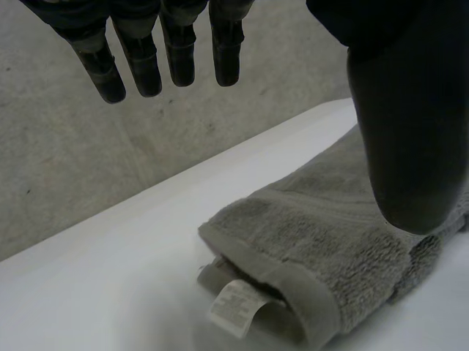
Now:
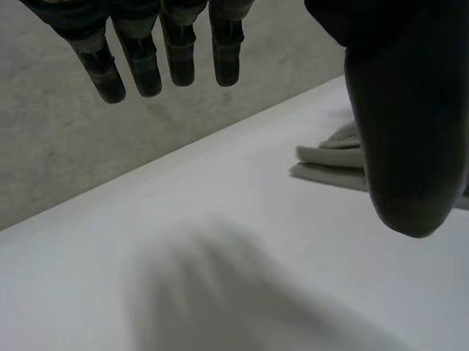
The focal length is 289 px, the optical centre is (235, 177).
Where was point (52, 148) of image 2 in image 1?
[31, 185]
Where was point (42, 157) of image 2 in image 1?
[19, 195]
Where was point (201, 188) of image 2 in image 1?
[188, 229]
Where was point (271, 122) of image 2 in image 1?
[255, 154]
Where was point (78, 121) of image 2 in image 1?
[59, 156]
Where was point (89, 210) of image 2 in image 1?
[70, 252]
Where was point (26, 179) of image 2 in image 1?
[2, 219]
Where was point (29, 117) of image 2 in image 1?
[7, 154]
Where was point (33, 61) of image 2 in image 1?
[12, 97]
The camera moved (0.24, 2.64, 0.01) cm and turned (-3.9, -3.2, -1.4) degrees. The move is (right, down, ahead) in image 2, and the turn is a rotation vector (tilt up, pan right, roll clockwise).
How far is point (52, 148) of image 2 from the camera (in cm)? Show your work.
Same point in image 1: (31, 185)
Lens distortion: small
Without the rotation = (31, 185) rotated by (3.9, 3.2, 1.4) degrees = (54, 161)
Disparity in y = 161 - 148 = 13 px
Pixels from centre = 161 - 177 = -16 px
Depth = (focal length · move down - pixels from centre · move ahead) / disparity = (289 · 2.64 - (-16) · 0.01) / 13 = (762.96 - (-0.16)) / 13 = 763.12 / 13 = 58.7 cm
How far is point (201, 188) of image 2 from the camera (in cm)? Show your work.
Same point in image 1: (188, 229)
Lens distortion: small
Without the rotation = (188, 229) rotated by (3.9, 3.2, 1.4) degrees = (204, 208)
Disparity in y = 208 - 188 = 20 px
Pixels from centre = 208 - 177 = 31 px
Depth = (focal length · move down - pixels from centre · move ahead) / disparity = (289 · 2.64 - 31 · 0.01) / 20 = (762.96 - 0.31) / 20 = 762.65 / 20 = 38.1 cm
